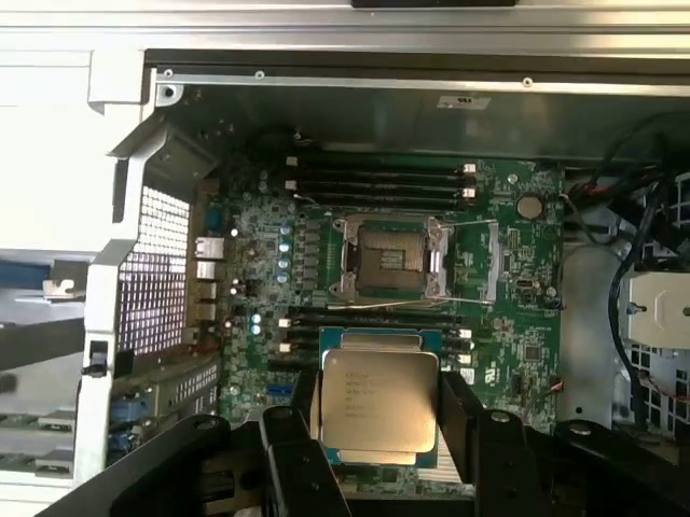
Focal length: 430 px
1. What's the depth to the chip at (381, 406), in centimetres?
around 13.7 centimeters
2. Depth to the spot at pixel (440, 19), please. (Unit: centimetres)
around 39.8 centimeters
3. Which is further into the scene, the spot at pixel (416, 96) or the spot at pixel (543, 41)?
the spot at pixel (543, 41)
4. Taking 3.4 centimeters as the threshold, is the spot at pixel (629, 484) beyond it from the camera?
yes
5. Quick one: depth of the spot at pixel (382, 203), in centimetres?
around 36.6 centimeters
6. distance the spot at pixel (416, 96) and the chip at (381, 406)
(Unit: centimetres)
around 17.4 centimeters
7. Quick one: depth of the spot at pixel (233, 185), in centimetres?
around 37.8 centimeters
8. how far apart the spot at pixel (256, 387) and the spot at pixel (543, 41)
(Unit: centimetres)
around 41.0 centimeters
